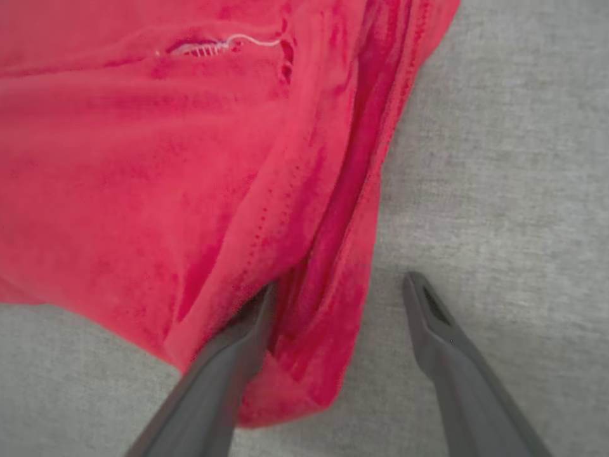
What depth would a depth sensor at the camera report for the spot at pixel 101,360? 5.3 inches
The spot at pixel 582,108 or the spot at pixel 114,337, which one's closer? the spot at pixel 582,108
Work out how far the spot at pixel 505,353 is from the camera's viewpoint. 3.5 inches
